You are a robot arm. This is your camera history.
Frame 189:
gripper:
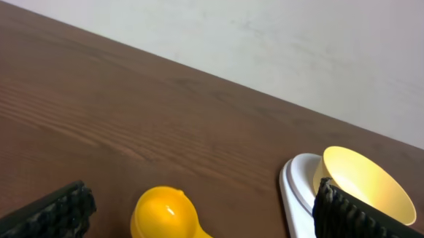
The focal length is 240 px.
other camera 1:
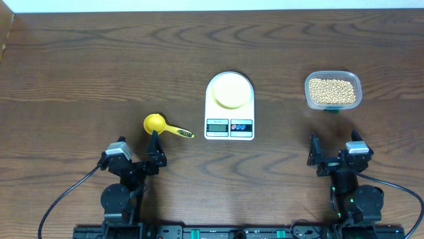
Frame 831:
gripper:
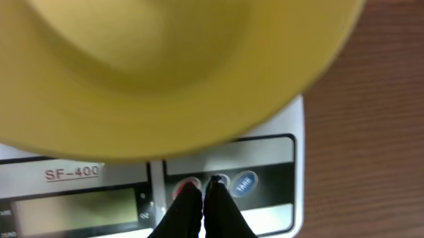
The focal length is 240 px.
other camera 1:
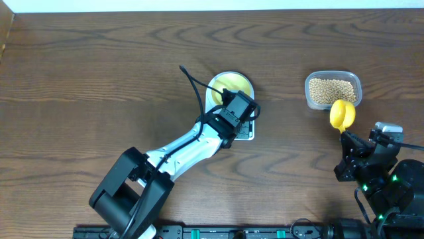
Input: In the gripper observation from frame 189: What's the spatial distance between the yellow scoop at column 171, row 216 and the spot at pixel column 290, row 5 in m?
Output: Looks like 0.495 meters.
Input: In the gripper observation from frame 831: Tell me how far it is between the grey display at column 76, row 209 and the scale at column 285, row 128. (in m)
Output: About 0.107 meters, straight-line.
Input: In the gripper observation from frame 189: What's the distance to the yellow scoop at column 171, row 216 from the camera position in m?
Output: Its depth is about 0.245 meters.
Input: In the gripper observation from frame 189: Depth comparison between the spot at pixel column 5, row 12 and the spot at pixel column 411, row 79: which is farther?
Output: Looks like the spot at pixel column 411, row 79.
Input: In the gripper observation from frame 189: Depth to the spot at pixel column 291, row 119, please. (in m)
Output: Looks like 0.567 meters.
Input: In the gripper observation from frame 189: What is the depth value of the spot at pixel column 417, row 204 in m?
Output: The spot at pixel column 417, row 204 sits about 0.467 meters away.
